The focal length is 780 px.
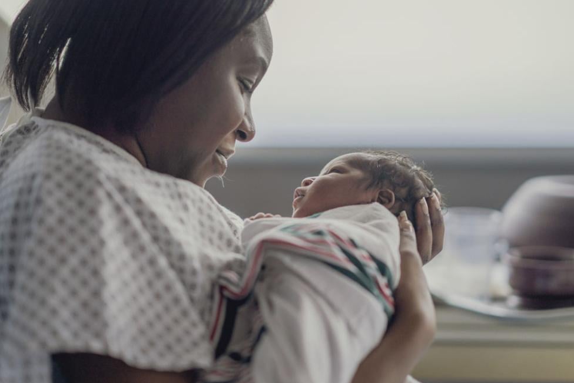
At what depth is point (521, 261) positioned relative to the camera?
165 cm

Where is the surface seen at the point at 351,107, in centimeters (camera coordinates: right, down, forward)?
(17, -22, 201)

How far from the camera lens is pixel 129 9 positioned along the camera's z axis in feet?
2.61

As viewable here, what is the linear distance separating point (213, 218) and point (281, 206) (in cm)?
128

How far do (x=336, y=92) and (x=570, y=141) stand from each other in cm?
61

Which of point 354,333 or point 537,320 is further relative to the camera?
point 537,320

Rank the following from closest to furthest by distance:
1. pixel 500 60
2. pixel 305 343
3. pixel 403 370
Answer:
pixel 305 343
pixel 403 370
pixel 500 60

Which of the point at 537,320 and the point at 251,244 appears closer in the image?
the point at 251,244

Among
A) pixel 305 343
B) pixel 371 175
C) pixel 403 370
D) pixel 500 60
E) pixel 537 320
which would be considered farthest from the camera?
pixel 500 60

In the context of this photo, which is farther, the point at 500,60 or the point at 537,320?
the point at 500,60

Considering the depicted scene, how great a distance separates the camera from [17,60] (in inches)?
35.0

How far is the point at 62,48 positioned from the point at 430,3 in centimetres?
125

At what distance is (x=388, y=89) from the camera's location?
1989 millimetres

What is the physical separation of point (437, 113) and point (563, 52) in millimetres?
342

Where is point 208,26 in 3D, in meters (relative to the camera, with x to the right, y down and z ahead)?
(-0.08, -0.17, 0.81)

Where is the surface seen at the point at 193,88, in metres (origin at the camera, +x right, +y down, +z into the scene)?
(-0.10, -0.11, 0.82)

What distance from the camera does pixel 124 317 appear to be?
669 mm

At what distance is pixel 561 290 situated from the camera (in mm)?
1626

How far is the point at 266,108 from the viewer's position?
205cm

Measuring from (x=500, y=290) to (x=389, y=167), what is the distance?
33.0 inches

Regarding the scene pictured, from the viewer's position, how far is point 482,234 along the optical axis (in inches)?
68.5

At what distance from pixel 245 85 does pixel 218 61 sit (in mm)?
66

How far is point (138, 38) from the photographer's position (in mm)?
793
